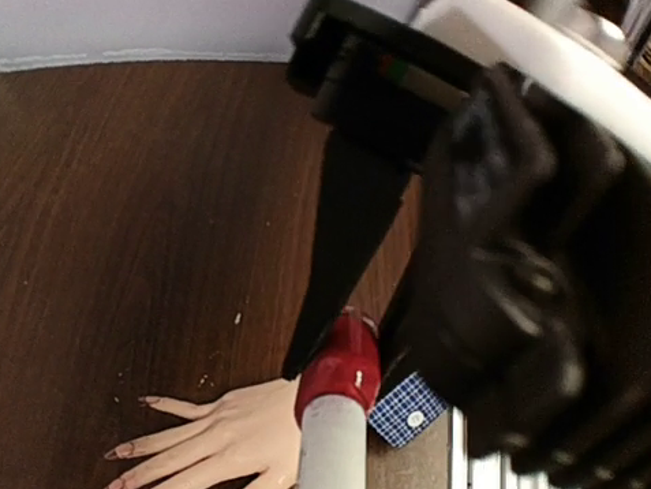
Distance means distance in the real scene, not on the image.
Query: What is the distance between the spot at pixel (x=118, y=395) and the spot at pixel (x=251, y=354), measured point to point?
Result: ~11.9cm
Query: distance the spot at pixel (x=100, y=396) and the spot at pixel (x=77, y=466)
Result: ~6.3cm
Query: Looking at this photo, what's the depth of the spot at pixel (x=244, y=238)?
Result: ~42.8cm
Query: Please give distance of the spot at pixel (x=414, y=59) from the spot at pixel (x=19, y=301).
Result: ~43.3cm
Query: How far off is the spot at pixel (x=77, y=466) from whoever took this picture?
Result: ~30.3cm
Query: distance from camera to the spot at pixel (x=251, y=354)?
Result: ~36.8cm
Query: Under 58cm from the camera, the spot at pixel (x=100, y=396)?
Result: yes
